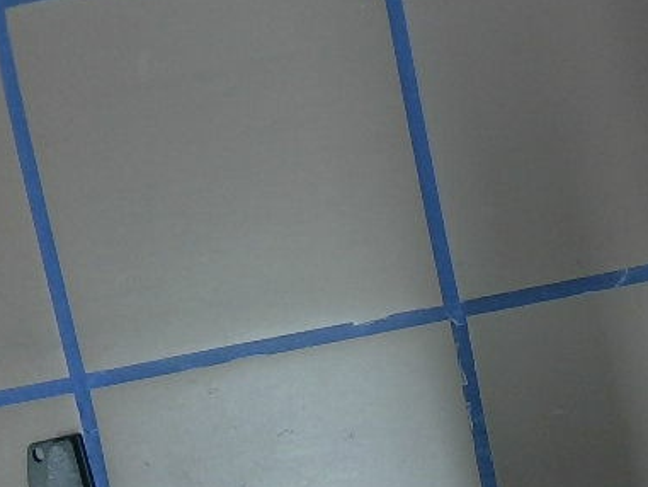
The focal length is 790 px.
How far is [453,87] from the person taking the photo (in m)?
0.479

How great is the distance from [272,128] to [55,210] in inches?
5.71

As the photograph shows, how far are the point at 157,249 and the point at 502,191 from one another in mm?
216

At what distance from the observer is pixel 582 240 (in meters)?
0.469

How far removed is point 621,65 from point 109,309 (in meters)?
0.346

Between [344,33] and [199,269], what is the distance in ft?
0.554

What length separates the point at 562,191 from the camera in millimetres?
470

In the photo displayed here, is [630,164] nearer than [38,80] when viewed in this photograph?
Yes

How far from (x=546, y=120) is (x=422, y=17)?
97 millimetres

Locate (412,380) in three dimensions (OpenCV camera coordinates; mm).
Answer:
(55, 85, 480)

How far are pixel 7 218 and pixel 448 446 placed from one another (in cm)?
30.9

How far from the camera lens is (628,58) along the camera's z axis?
0.466 metres

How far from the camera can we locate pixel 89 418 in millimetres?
504

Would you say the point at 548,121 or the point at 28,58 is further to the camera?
the point at 28,58

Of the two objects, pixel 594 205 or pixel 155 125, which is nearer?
pixel 594 205

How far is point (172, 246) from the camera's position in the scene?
0.499m

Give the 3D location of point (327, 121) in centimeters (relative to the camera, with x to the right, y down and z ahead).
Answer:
(0.3, -7.4, 48.8)

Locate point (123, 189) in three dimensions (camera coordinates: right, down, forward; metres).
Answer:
(-0.123, -0.032, 0.502)

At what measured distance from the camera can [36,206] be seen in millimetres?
509

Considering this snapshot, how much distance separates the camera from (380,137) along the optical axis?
484 millimetres

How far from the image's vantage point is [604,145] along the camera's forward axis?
0.467 meters
